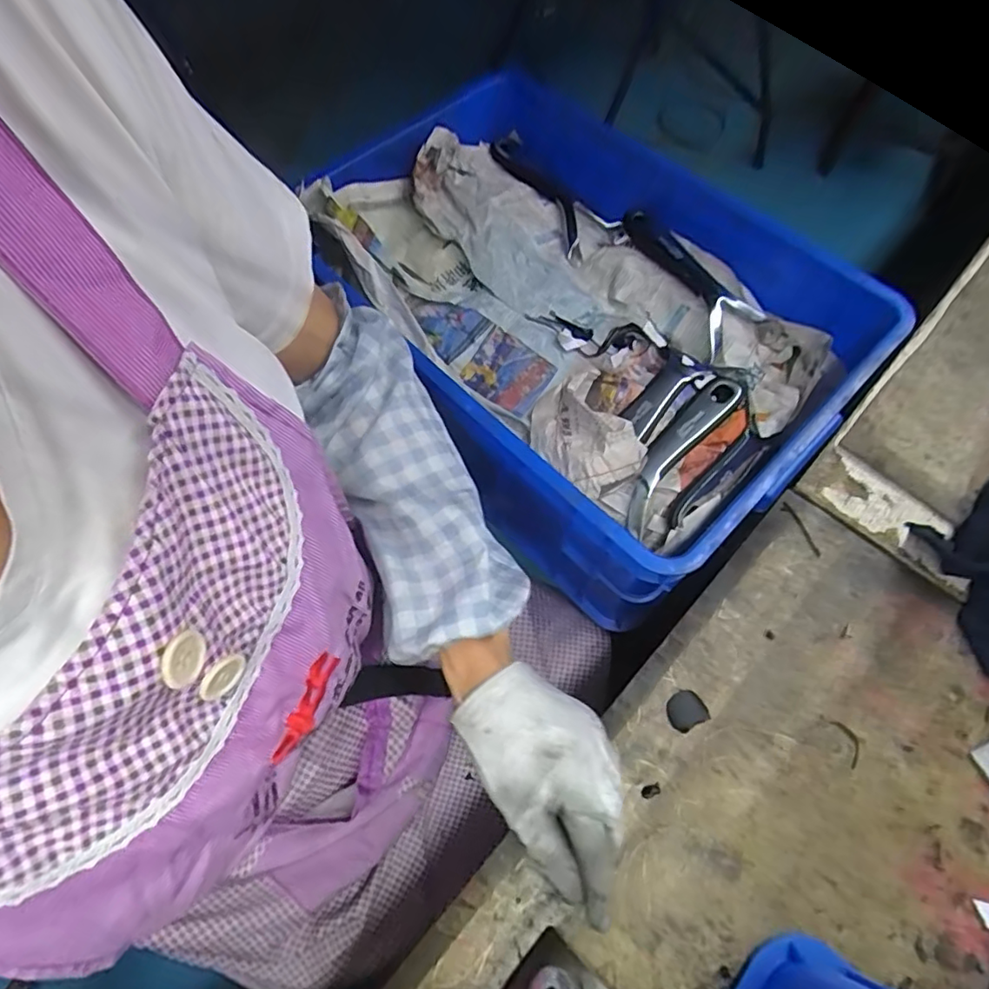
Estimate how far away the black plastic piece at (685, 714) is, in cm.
39.2
